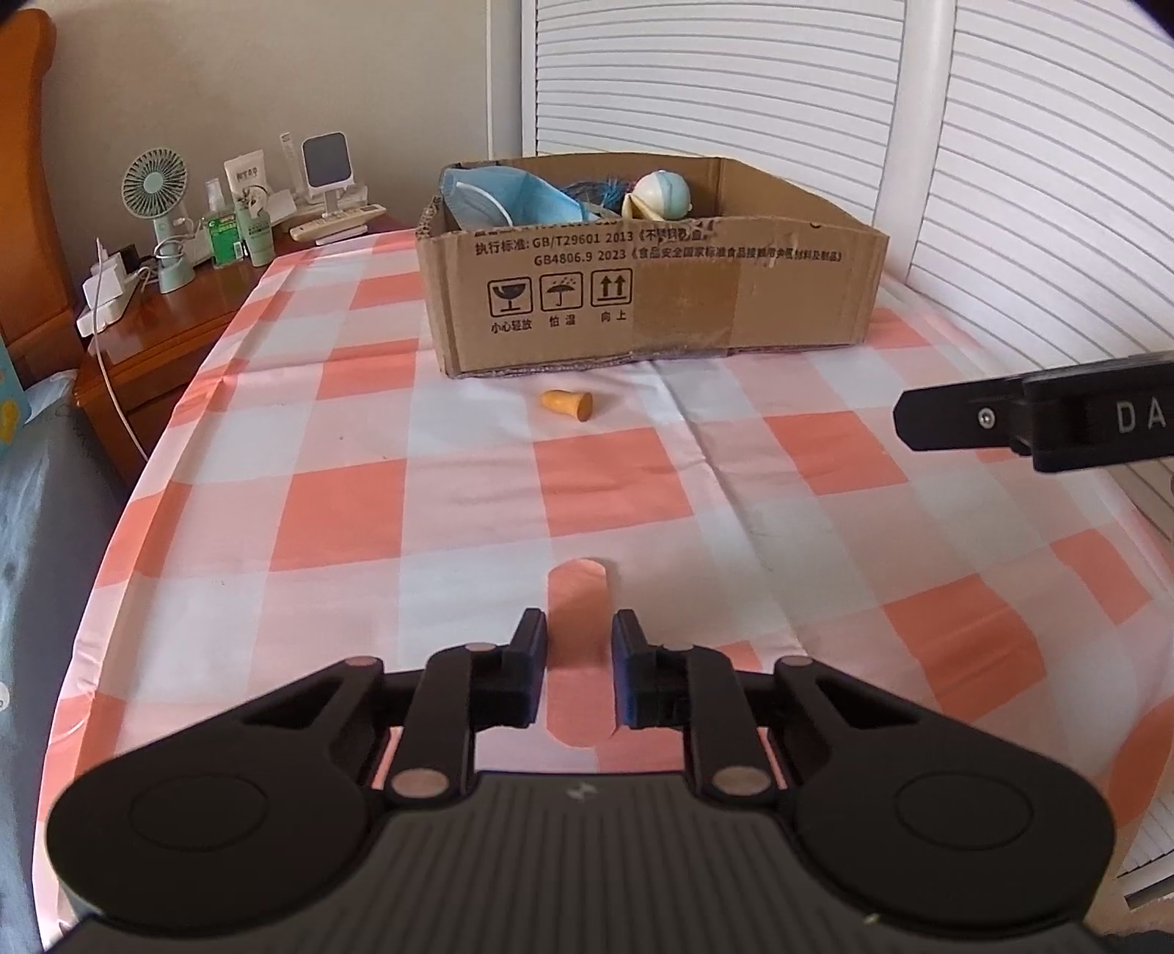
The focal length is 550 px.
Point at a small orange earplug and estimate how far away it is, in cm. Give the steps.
Location: (564, 402)
Endpoints: (542, 403), (592, 407)
Span in pixels = √((592 - 542)² + (407 - 403)²) = 50 px
Physical span ≈ 2.3 cm
Distance from the camera = focal length × physical span / span in pixels = 550 × 2.3 / 50 = 25.3 cm
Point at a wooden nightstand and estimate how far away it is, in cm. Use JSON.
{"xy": [165, 336], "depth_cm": 46.1}
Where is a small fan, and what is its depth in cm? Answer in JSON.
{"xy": [156, 197], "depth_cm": 48.4}
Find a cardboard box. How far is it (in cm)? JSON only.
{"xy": [768, 266], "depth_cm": 25.2}
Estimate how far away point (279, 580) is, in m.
0.181
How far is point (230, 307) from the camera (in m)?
0.492
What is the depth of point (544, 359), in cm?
27.1
